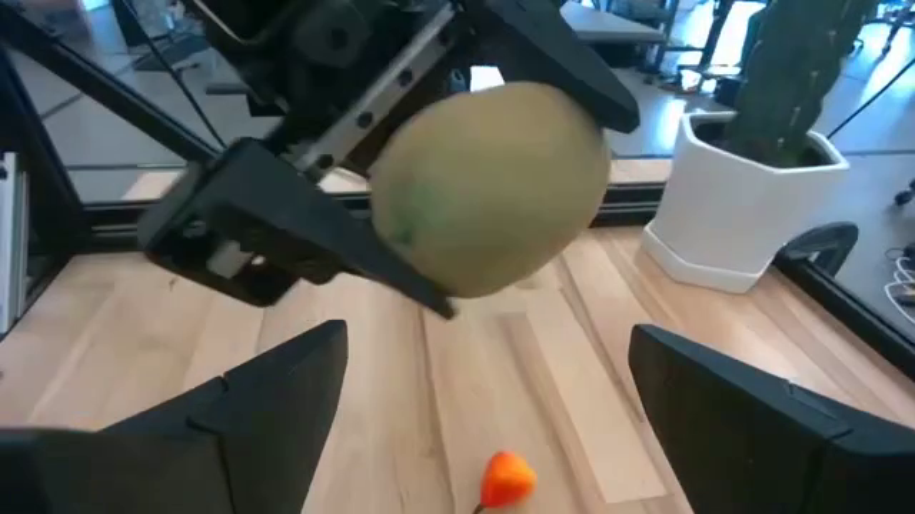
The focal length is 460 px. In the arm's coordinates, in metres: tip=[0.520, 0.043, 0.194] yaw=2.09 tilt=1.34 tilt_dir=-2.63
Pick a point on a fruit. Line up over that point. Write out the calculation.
Fruit: pixel (486, 189)
Going straight down, the gripper lands: below the picture
Offset right in the picture ~ -0.004 m
Offset up in the picture ~ 0.014 m
Picture right, in the arm's axes = (cos(yaw), sin(yaw)) = (cos(2.09), sin(2.09)) = (-0.496, 0.868)
Picture up, in the arm's axes = (-sin(yaw), cos(yaw)) = (-0.868, -0.496)
Move = offset right * picture right + offset up * picture up = -0.004 * (-0.496, 0.868) + 0.014 * (-0.868, -0.496) = (-0.010, -0.010) m
Target = tip + move = (0.520, 0.043) + (-0.010, -0.010) = (0.510, 0.033) m
Distance to move = sqrt((-0.010)**2 + (-0.010)**2) = 0.014 m
Lined up already (within 0.02 m)? 0.014 < 0.02, so yes
